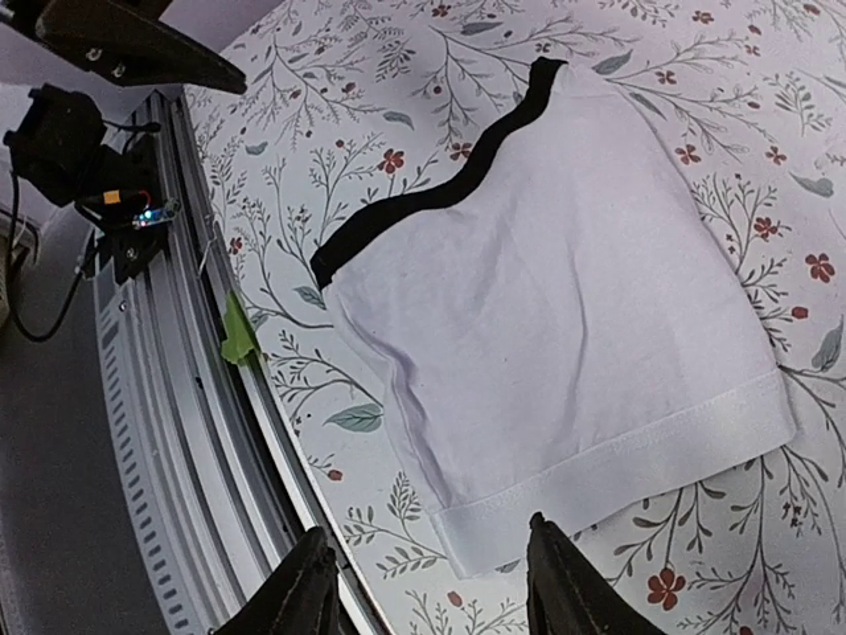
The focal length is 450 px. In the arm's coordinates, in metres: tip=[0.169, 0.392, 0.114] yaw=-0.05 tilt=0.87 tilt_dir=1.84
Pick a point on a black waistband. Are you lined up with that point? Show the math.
Black waistband: at (386, 212)
Going straight down, the gripper lands at: (513, 512)
Offset right in the picture ≈ -0.047 m
Offset up in the picture ≈ 0.144 m
Picture right, in the arm's axes = (cos(yaw), sin(yaw)) = (cos(-0.05), sin(-0.05)) = (0.999, -0.050)
Picture up, in the arm's axes = (-sin(yaw), cos(yaw)) = (0.050, 0.999)
Move = offset right × picture right + offset up × picture up = -0.047 × (0.999, -0.050) + 0.144 × (0.050, 0.999) = (-0.040, 0.146) m
Target = tip + move = (0.169, 0.392) + (-0.040, 0.146) = (0.129, 0.538) m
Length of the move = √((-0.040)² + 0.146²) = 0.151 m
Lined up (within 0.02 m)? 0.151 ≥ 0.02, so no
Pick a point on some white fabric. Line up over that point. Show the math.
White fabric: at (559, 330)
Going straight down, the gripper lands at: (513, 512)
Offset right in the picture ≈ 0.027 m
Offset up in the picture ≈ 0.080 m
Picture right, in the arm's axes = (cos(yaw), sin(yaw)) = (cos(-0.05), sin(-0.05)) = (0.999, -0.050)
Picture up, in the arm's axes = (-sin(yaw), cos(yaw)) = (0.050, 0.999)
Move = offset right × picture right + offset up × picture up = 0.027 × (0.999, -0.050) + 0.080 × (0.050, 0.999) = (0.031, 0.079) m
Target = tip + move = (0.169, 0.392) + (0.031, 0.079) = (0.200, 0.471) m
Length of the move = √(0.031² + 0.079²) = 0.085 m
Lined up already (within 0.02 m)? 0.085 ≥ 0.02, so no
